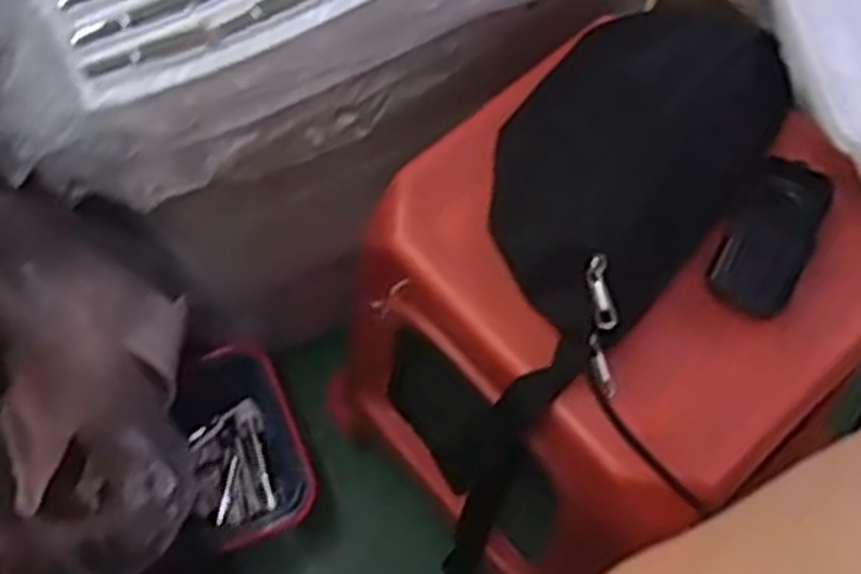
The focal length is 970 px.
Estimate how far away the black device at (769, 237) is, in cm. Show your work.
Edges: (806, 164), (733, 310)
Real span ≈ 10.6 cm
Apparent span = √((806 − 733)² + (310 − 164)²) = 163 px
Distance = focal length × real span ÷ apparent span = 970 × 10.6 ÷ 163 = 63.1 cm
